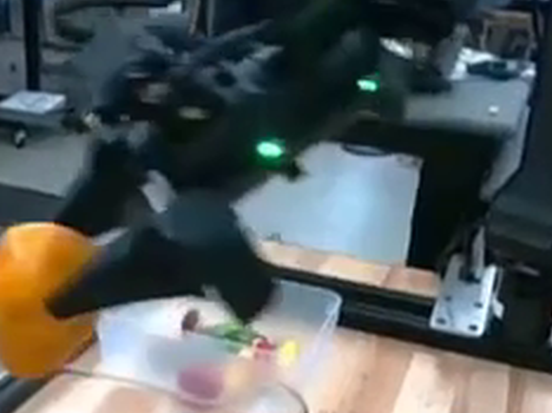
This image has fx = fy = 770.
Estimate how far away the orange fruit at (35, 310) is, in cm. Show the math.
Real span ~ 8.0 cm
Opposite edges: (33, 376), (38, 225)
Span in pixels = sqrt((38 - 33)**2 + (376 - 225)**2) = 151 px
Depth = focal length * real span / span in pixels = 770 * 8.0 / 151 = 40.8 cm
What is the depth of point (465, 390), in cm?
67.2
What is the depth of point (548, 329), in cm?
71.2
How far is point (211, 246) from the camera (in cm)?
33.1
